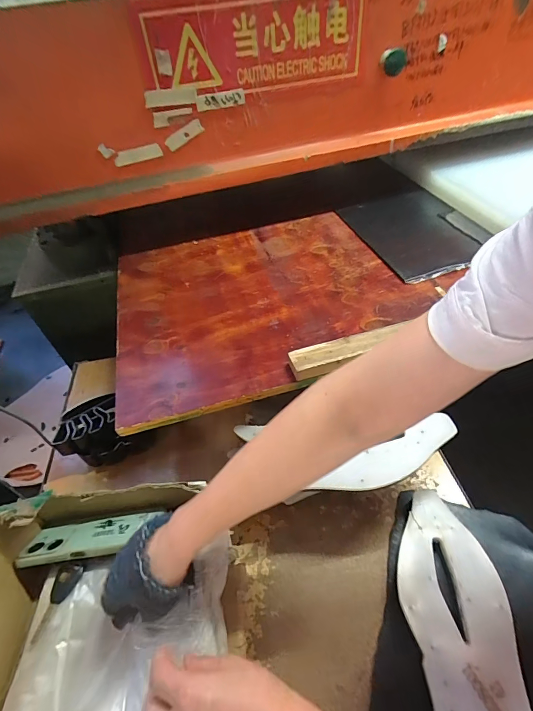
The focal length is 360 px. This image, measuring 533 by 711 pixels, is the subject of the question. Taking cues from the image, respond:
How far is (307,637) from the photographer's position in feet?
1.329

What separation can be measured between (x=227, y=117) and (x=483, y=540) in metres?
0.720

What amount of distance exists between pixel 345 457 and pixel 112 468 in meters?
0.419

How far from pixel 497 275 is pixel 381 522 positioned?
37.6cm

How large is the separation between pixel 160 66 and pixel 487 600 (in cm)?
79.5

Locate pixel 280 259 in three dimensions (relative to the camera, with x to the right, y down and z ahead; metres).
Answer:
(0.025, -0.173, 0.649)

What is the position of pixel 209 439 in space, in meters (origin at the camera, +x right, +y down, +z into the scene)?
(-0.093, 0.138, 0.586)

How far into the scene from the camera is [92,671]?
1.207 feet

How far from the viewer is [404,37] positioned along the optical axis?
59.2 cm

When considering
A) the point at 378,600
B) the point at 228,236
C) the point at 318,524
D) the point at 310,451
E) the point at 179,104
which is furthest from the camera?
the point at 228,236

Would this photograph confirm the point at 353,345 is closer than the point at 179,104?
Yes

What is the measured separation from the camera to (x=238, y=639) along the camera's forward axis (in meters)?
0.371

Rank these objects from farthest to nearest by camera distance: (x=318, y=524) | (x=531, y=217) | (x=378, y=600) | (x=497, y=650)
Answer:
(x=318, y=524)
(x=378, y=600)
(x=497, y=650)
(x=531, y=217)

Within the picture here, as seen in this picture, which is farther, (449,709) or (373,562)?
(373,562)

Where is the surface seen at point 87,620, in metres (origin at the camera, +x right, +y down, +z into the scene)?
(-0.200, 0.295, 0.400)

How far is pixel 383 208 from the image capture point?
739 millimetres

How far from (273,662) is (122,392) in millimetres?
351

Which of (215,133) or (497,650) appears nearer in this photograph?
(497,650)

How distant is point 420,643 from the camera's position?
0.372m

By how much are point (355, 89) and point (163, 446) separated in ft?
2.262

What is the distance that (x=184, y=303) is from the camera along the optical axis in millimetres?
579

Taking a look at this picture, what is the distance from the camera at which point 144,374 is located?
0.483 meters

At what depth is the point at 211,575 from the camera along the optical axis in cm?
39.0
